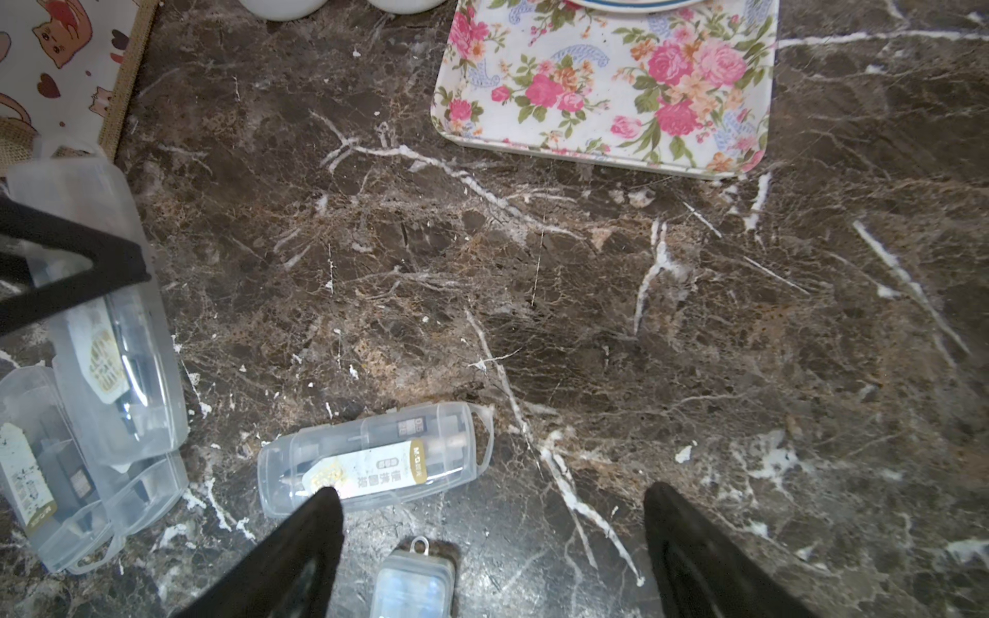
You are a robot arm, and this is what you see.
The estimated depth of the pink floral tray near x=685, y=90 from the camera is 23.4 cm.
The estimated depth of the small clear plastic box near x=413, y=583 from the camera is 18.6 cm.
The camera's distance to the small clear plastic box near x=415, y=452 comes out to 19.6 cm.
